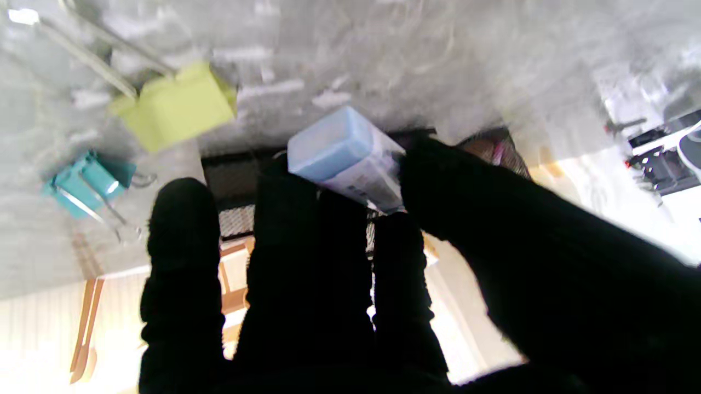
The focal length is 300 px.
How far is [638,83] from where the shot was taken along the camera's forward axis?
35.7 centimetres

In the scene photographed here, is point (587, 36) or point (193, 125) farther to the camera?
point (587, 36)

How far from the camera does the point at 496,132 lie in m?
0.361

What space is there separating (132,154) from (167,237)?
135mm

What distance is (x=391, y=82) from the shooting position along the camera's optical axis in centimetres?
19.4

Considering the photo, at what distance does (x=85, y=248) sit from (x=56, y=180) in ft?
0.590

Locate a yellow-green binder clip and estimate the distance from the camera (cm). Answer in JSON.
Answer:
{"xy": [176, 106], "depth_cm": 13.9}

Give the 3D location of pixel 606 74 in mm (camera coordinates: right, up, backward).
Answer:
(264, 126, -296)

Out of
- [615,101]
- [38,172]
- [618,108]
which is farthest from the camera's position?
[618,108]

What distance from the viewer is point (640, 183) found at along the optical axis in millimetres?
782

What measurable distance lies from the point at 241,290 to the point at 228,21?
0.433 meters

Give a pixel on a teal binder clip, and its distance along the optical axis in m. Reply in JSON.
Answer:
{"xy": [87, 183], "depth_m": 0.175}

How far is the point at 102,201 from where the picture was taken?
0.602ft

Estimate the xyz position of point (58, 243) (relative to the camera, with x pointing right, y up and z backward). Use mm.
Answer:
(-270, -42, -279)

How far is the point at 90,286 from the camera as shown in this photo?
17.50 inches

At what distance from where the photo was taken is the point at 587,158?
2.546 feet

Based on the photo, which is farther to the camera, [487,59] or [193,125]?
[487,59]

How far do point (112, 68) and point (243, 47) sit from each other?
0.177ft

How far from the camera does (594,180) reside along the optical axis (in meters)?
0.746

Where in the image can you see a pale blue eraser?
(344, 158)
